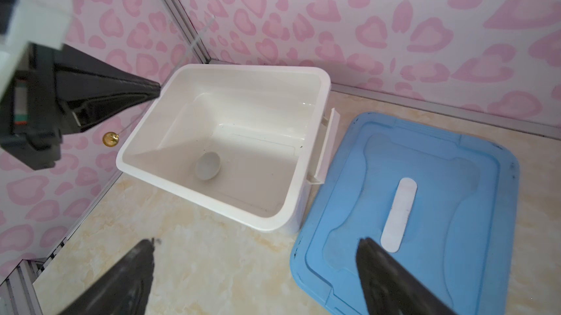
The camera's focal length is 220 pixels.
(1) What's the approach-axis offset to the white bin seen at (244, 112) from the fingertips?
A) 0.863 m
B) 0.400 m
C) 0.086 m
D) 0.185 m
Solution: B) 0.400 m
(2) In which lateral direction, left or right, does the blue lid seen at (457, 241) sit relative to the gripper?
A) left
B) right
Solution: B) right
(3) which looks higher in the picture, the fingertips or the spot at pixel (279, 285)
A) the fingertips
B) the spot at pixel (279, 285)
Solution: A) the fingertips
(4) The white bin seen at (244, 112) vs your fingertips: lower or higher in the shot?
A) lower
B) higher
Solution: B) higher
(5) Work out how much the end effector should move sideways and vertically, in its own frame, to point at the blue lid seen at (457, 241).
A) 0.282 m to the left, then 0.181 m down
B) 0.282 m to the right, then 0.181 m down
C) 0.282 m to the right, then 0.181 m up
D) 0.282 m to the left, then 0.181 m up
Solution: B) 0.282 m to the right, then 0.181 m down
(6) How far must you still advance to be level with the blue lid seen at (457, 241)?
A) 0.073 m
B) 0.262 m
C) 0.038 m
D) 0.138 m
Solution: D) 0.138 m
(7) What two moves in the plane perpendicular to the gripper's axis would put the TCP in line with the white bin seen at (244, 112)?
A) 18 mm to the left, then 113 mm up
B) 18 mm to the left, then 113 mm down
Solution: B) 18 mm to the left, then 113 mm down
